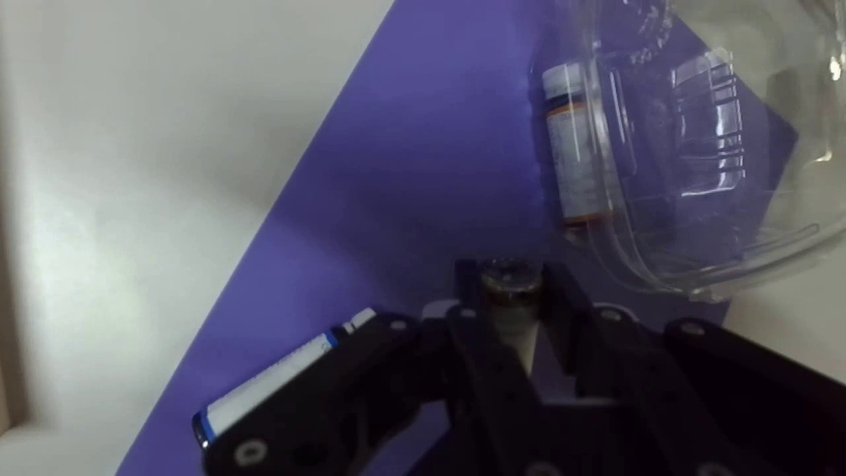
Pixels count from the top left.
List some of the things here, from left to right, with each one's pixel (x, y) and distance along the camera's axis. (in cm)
- purple paper sheet: [425, 159], 22.9 cm
- clear plastic container: [717, 131], 29.5 cm

